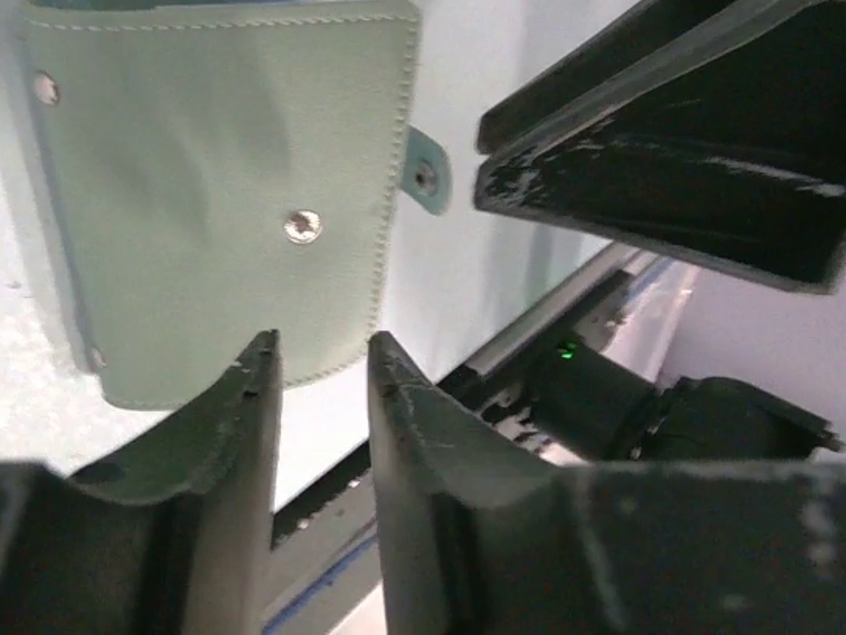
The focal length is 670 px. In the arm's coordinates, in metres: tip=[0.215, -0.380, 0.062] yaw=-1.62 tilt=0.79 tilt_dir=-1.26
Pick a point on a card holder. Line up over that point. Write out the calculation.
Card holder: pixel (225, 87)
Going straight down, the gripper lands at: (227, 279)
Offset right in the image ~ 0.005 m
Offset up in the image ~ 0.049 m
Image right, in the arm's axes = (cos(yaw), sin(yaw)) = (cos(-1.62), sin(-1.62)) = (-0.049, -0.999)
Image up, in the arm's axes = (-sin(yaw), cos(yaw)) = (0.999, -0.049)
Move = offset right * image right + offset up * image up = 0.005 * (-0.049, -0.999) + 0.049 * (0.999, -0.049) = (0.049, -0.007) m
Goal = tip + move = (0.215, -0.380) + (0.049, -0.007) = (0.264, -0.387) m
Distance to move = sqrt(0.049**2 + (-0.007)**2) = 0.049 m
Lined up to begin with (within 0.02 m)? 0.049 >= 0.02, so no
